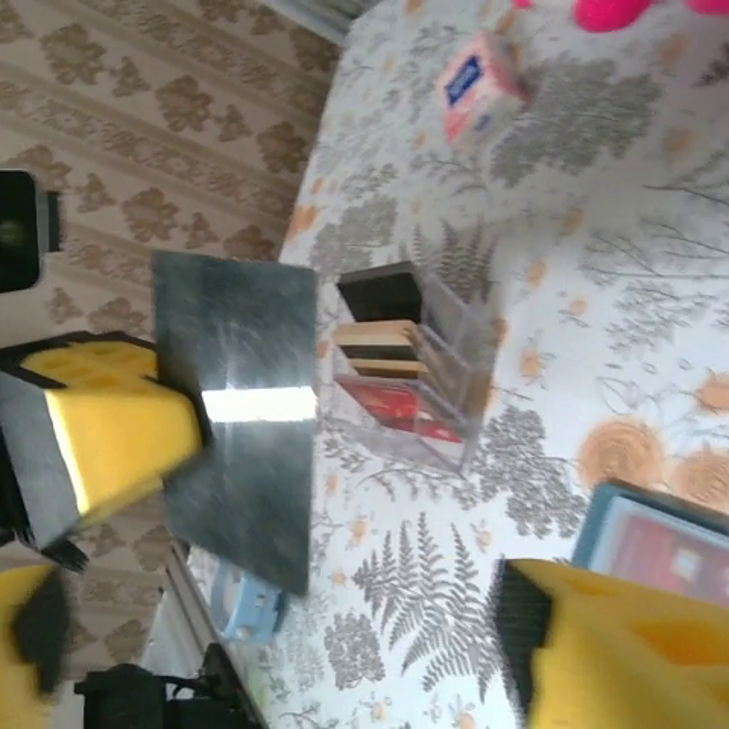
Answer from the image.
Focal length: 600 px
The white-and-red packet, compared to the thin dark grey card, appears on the right side in the image.
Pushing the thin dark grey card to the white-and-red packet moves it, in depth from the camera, farther
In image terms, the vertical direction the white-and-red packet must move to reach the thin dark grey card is down.
